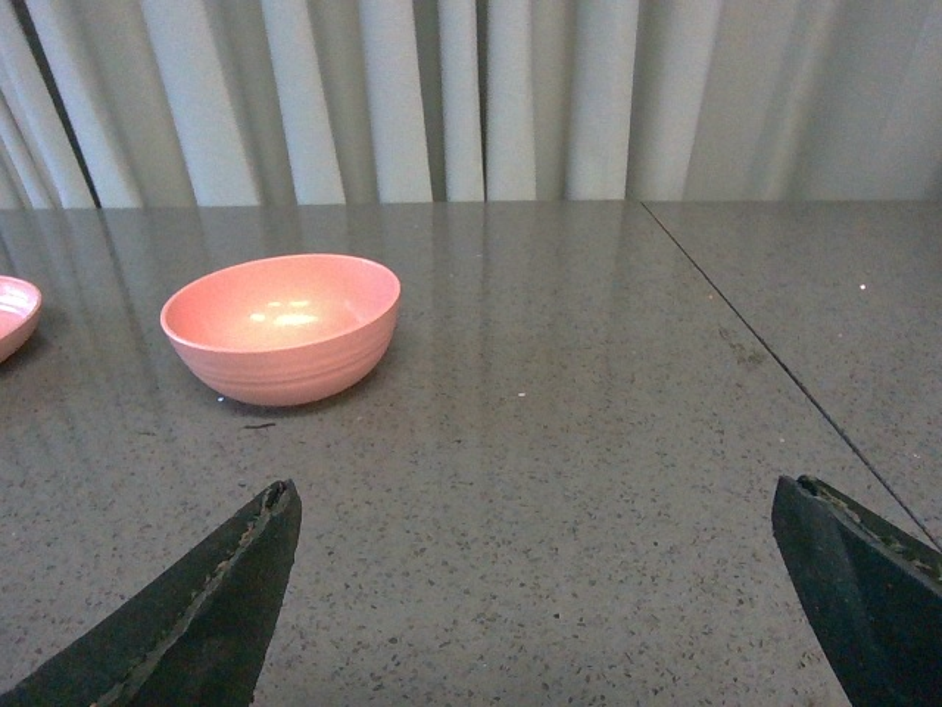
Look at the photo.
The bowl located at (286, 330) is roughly 119 millimetres across.
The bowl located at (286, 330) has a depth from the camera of 402 millimetres.
